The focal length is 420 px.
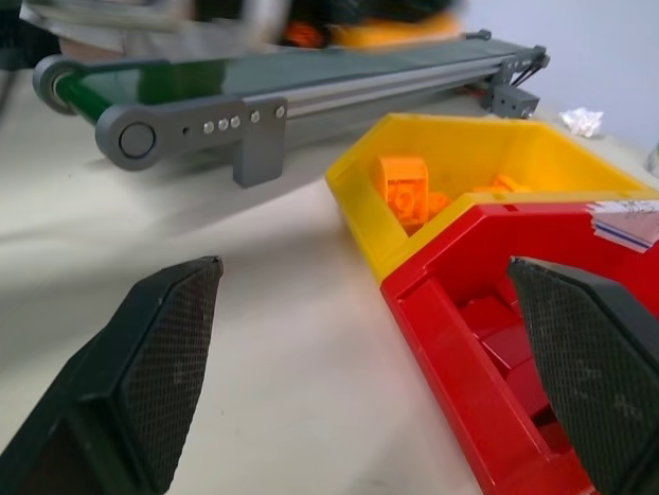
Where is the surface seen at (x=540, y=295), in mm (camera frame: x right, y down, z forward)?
(45, 10, 89)

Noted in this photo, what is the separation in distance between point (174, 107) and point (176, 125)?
0.036 feet

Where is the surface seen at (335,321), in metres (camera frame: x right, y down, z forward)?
(0.003, 0.041, 0.230)

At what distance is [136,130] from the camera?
9.34 inches

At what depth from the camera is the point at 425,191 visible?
11.21 inches

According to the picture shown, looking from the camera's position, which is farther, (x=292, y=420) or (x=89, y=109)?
(x=89, y=109)

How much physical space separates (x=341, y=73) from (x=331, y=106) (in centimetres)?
3.8

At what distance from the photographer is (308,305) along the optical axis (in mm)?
238

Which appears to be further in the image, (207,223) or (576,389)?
(207,223)

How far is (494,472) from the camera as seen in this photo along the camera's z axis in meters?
0.155

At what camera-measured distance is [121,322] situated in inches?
2.64

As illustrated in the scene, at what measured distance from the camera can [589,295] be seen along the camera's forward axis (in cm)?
7.3

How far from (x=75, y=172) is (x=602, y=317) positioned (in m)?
0.346

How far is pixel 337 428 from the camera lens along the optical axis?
182mm

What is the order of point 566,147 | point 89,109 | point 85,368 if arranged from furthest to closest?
point 566,147 → point 89,109 → point 85,368

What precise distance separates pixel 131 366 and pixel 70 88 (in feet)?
0.904

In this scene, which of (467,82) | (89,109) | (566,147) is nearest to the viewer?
(89,109)

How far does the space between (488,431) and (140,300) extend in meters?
0.145

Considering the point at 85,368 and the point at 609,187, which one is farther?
the point at 609,187

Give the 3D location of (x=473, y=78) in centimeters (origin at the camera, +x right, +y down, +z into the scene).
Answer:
(20.2, -23.7, 58.6)

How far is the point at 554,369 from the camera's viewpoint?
3.26 inches

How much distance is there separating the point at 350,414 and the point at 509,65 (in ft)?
2.066

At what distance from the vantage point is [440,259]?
20.9cm
